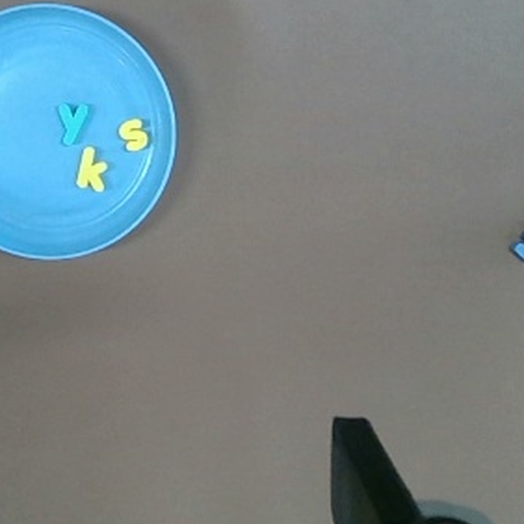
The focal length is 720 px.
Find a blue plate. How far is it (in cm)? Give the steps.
Pixel: (2, 153)
Edge pixels: (47, 4), (47, 259)
Size in the image = 259 - 4 = 255 px
True size ≈ 19.8 cm
Depth = focal length · true size / size in the image = 720 · 19.8 / 255 = 55.9 cm
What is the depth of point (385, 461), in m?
0.13
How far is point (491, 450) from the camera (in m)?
0.62
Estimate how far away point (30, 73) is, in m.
0.56
